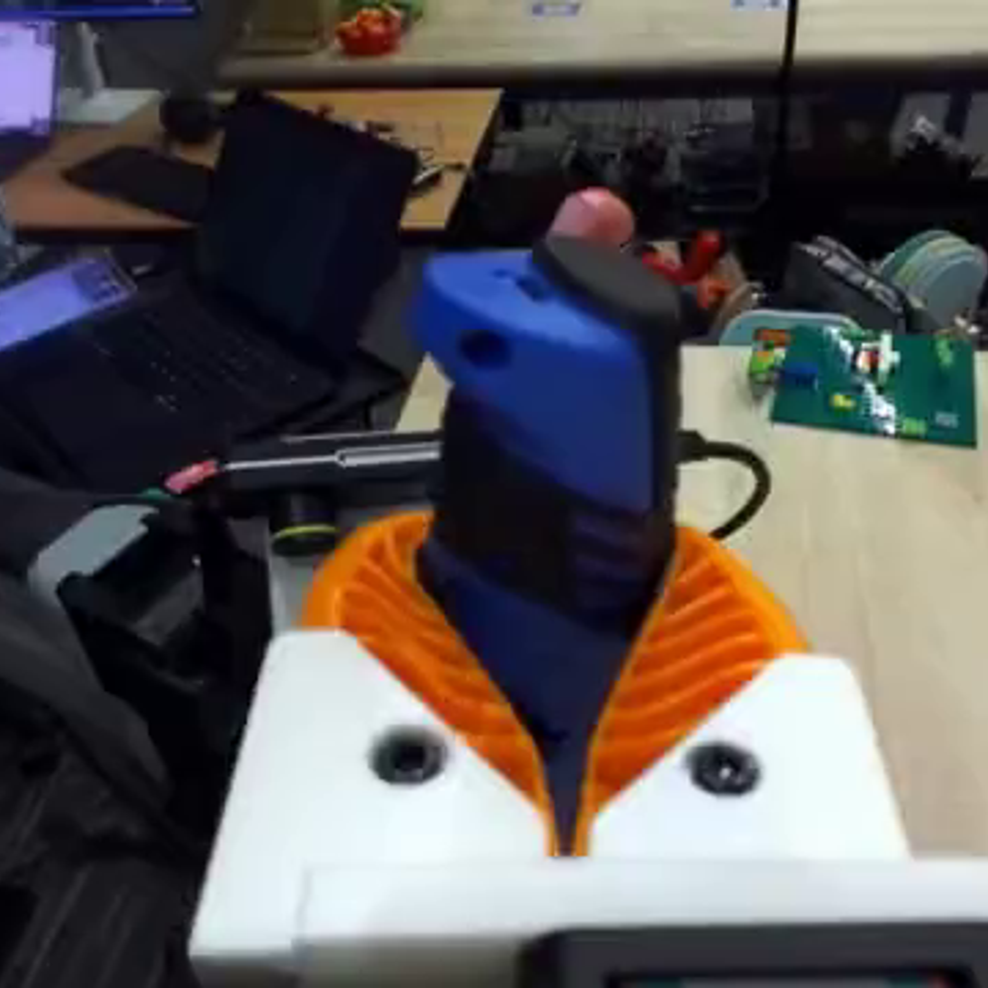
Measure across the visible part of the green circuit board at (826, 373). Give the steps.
Real size ≈ 19.3 cm
Edge pixels: (747, 364), (973, 392)
Size in pixels = √((973 − 747)² + (392 − 364)²) = 228 px
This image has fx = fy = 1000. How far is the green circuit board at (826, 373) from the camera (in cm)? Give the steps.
Distance from the camera = focal length × real size ÷ size in pixels = 1000 × 19.3 ÷ 228 = 84.6 cm
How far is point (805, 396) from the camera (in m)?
0.86
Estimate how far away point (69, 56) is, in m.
1.93
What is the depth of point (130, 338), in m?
1.00
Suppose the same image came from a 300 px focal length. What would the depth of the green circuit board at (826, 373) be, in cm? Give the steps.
Distance from the camera = focal length × real size ÷ size in pixels = 300 × 19.3 ÷ 228 = 25.4 cm
